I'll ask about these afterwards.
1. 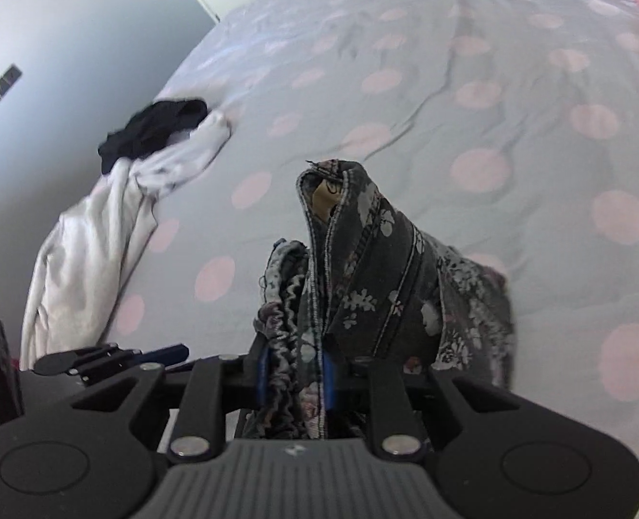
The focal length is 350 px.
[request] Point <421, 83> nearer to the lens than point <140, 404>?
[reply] Nope.
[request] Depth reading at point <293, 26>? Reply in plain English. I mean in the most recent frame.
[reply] It's 876 mm away.
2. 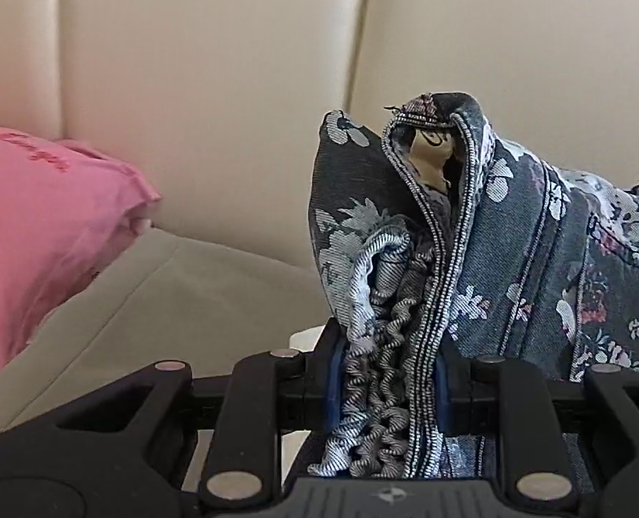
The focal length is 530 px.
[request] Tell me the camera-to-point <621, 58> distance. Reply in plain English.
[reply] Looks like 484 mm.
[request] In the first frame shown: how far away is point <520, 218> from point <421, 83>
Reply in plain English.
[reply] approx 297 mm
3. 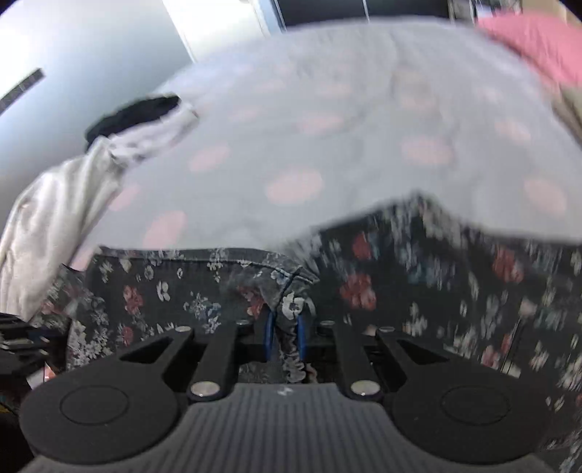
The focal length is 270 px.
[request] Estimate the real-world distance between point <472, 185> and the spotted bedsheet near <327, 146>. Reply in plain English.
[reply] They're about 200 mm apart.
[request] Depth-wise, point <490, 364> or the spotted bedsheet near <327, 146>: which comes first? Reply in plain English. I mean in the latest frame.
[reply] That's point <490, 364>.
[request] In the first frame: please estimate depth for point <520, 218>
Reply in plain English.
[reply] Estimated at 332 mm.
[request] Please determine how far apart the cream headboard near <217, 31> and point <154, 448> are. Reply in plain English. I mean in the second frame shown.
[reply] 610 mm
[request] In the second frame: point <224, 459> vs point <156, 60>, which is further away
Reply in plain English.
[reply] Farther: point <156, 60>
